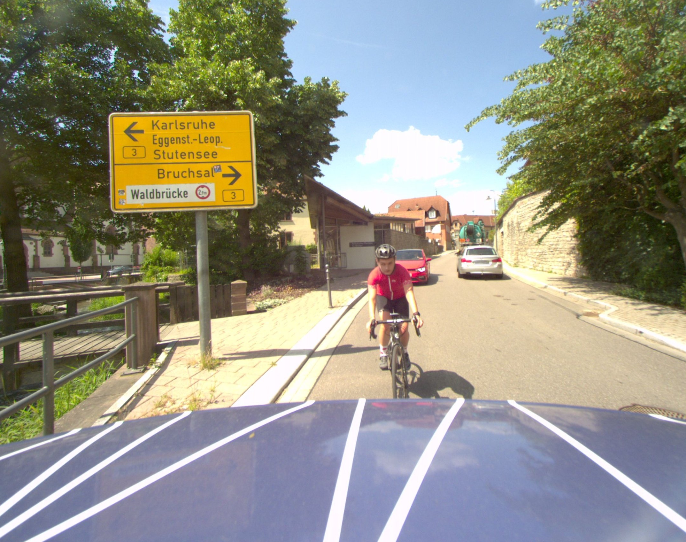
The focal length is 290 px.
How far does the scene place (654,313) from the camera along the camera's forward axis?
5.84 m

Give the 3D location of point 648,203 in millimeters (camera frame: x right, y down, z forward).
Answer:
(7472, -1638, 6533)

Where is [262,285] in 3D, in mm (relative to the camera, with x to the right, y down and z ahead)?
(-3379, 611, 12680)

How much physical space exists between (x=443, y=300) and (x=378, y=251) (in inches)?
594

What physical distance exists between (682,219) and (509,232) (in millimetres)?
14592

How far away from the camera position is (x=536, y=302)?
26.1 ft

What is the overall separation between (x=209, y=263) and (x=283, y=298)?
6.52 m

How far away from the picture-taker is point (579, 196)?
916cm

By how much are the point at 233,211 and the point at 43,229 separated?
14.4m

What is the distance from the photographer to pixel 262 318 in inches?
276

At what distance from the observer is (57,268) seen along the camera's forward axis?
49.8m

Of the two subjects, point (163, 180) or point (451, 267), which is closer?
point (163, 180)

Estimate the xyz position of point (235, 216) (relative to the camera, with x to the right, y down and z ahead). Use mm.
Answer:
(-1345, -692, 3717)

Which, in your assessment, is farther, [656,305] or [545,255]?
[545,255]

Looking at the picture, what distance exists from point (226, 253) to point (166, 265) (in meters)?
8.88

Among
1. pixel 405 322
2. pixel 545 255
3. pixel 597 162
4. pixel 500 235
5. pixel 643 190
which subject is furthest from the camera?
pixel 500 235

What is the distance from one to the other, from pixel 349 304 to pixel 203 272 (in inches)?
377

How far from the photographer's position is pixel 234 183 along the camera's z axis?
369 centimetres

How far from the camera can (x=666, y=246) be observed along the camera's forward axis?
6427mm

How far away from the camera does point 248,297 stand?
10.6 metres

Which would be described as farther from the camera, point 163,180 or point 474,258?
point 474,258

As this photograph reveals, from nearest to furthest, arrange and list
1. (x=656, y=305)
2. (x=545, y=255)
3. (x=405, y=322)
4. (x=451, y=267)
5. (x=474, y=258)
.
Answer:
(x=405, y=322) → (x=656, y=305) → (x=474, y=258) → (x=545, y=255) → (x=451, y=267)

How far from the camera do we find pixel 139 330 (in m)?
4.34
